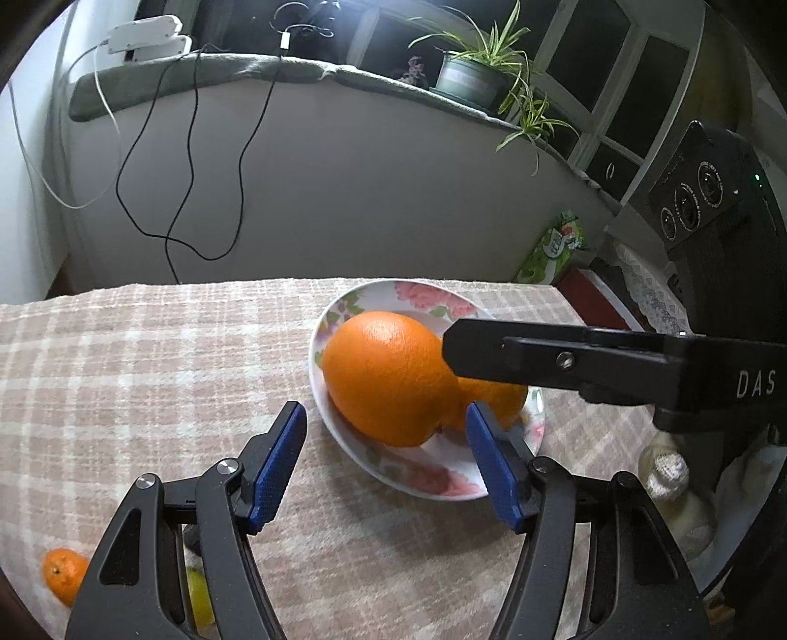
In the image, to move the potted spider plant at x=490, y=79 to the large orange at x=389, y=378, is the direction down or up?
Down

If the large orange at x=389, y=378 stays put, does the potted spider plant need a nudge closer to the camera or farther from the camera to meet it?
Closer

Is the width of the large orange at x=389, y=378 greater than 5 cm? Answer yes or no.
Yes

